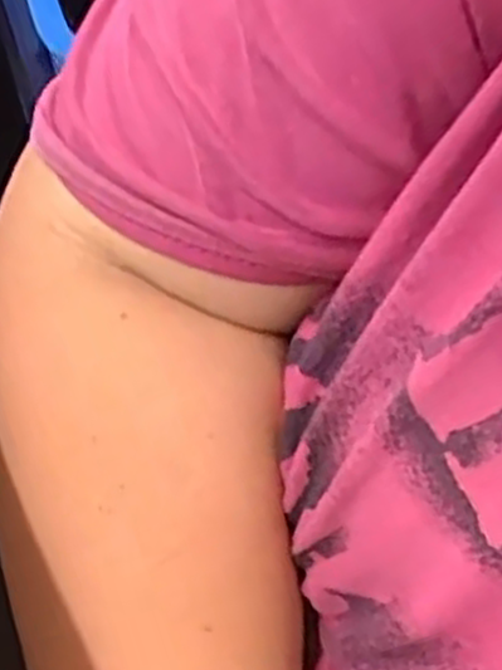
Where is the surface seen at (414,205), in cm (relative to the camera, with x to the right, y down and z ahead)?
(3.3, -2.6, 21.0)

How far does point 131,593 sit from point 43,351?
6.6cm

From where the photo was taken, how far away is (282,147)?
0.220 metres

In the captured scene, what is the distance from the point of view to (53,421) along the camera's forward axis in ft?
0.782

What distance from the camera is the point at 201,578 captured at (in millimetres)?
233

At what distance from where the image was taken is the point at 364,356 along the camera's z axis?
22.0 centimetres

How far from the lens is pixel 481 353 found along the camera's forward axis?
19.9 centimetres

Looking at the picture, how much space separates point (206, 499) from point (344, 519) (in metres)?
0.033

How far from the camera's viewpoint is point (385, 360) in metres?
0.218

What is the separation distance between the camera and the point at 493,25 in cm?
19.7

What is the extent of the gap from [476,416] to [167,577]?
0.081 metres

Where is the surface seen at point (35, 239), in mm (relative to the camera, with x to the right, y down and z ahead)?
(-57, -25, 257)

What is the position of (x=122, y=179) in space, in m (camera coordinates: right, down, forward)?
(-0.031, -0.037, 0.237)

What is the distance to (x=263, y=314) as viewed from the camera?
10.30 inches

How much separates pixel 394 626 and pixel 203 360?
0.262ft

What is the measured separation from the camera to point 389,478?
21.9cm

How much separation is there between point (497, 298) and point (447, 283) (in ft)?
0.041
